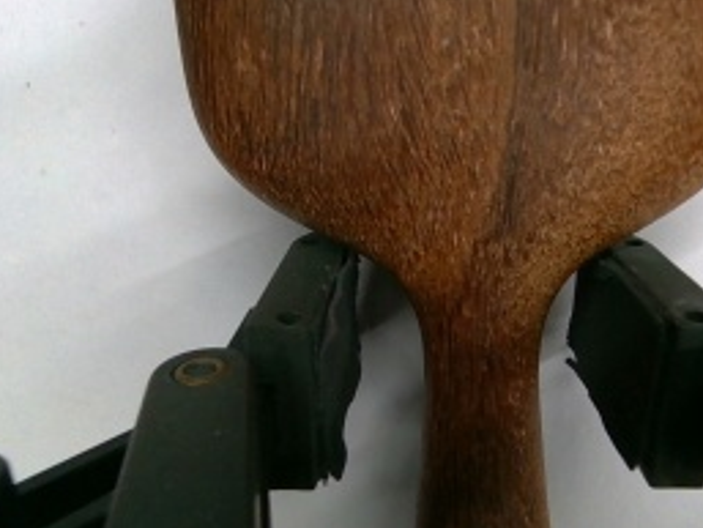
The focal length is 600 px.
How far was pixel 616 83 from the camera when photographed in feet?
0.214

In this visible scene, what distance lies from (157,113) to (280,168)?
2.05 inches

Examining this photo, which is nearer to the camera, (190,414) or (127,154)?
(190,414)

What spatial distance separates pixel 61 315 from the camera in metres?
0.118

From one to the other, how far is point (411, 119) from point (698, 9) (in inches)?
1.40

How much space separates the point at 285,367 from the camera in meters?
0.072

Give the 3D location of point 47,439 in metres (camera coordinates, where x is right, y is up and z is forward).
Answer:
(-0.056, -0.033, 0.118)

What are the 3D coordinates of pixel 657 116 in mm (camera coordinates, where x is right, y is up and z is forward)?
(36, 18, 66)

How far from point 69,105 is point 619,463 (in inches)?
4.91

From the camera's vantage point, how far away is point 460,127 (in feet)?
0.222

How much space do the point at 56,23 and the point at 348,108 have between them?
0.077 metres

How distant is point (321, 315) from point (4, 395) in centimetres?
7.7

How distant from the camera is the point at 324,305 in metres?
0.077

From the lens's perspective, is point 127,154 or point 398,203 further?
point 127,154

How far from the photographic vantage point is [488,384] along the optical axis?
7.5 centimetres

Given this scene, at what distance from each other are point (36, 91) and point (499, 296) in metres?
0.096

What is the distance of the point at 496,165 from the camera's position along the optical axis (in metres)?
0.068

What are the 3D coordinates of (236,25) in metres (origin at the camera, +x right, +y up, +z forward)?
(-0.014, 0.030, 0.077)

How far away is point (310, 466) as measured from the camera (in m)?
0.074

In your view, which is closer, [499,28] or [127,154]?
[499,28]

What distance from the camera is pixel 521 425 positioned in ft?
0.252
